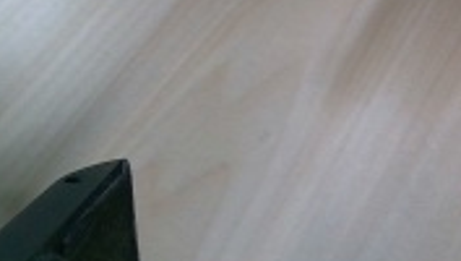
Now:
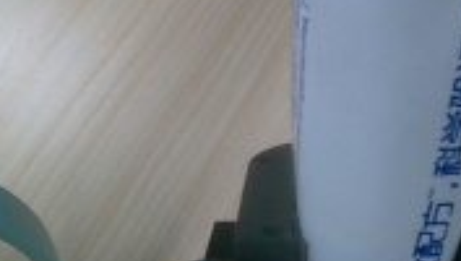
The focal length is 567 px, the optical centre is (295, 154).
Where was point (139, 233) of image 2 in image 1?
[78, 81]
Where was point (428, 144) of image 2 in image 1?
out of view
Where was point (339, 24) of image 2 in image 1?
out of view
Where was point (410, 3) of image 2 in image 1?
out of view
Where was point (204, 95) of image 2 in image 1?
out of view
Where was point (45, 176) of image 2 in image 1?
out of view
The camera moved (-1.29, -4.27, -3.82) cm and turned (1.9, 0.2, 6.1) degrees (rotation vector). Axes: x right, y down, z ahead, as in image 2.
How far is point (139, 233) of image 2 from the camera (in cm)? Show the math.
Match in image 1: (78, 81)
Lens distortion: small
Without the rotation = (78, 81) rotated by (-1.9, -0.2, -6.1) degrees = (71, 123)
Parallax in y = 123 − 233 = -110 px
Pixels from centre = 123 − 154 = -31 px
Depth = (focal length × move down − pixels from centre × move ahead) / parallax = (567 × (-4.27) − (-31) × (-3.82)) / (-110) = (-2421.09 − 118.42) / (-110) = -2539.51 / (-110) = 23.1 cm
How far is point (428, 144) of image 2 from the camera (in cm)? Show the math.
Match in image 1: out of view, so can't triangulate
Estimated depth ≈ 6.5 cm
